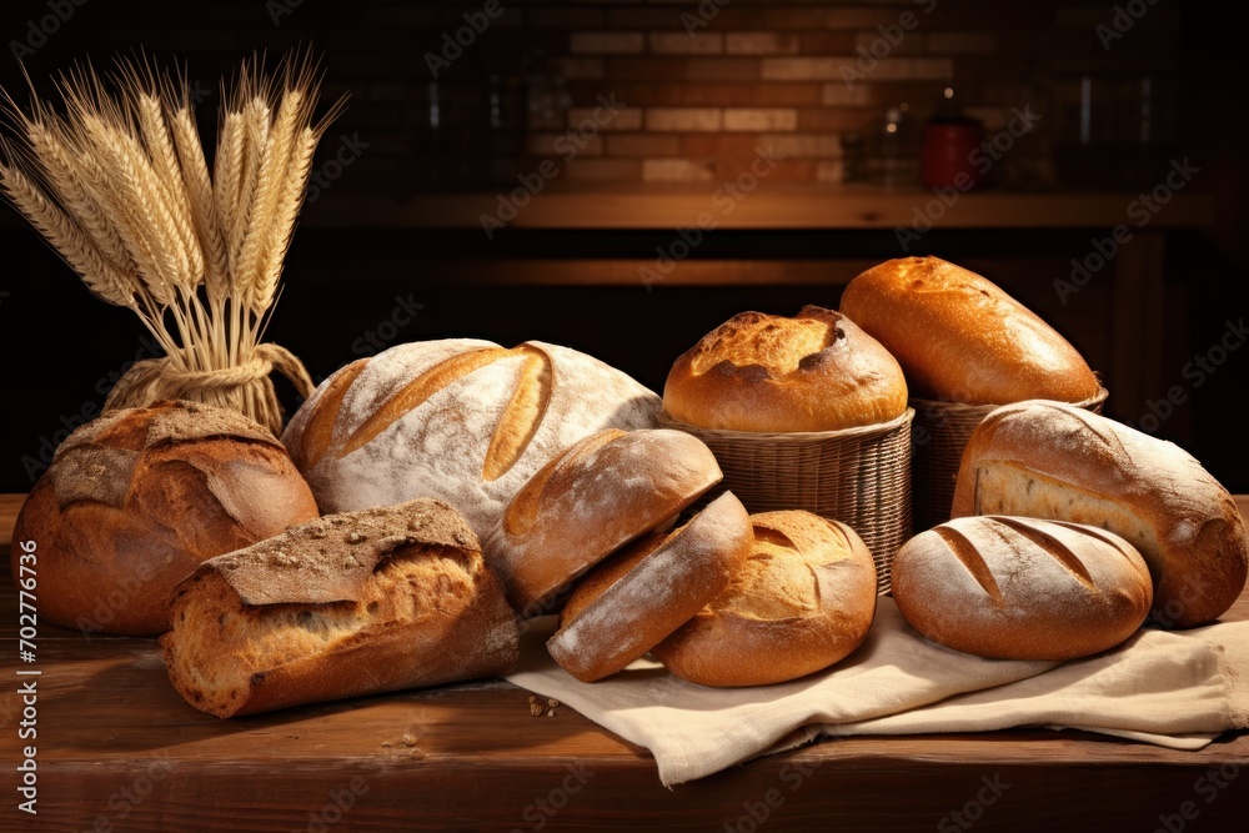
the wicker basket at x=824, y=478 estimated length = 18 centimeters
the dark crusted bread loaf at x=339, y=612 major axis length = 21 centimeters
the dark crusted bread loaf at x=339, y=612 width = 11 centimeters
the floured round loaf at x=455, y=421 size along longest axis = 26 centimeters
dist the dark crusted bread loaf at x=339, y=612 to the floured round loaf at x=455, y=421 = 23 centimeters
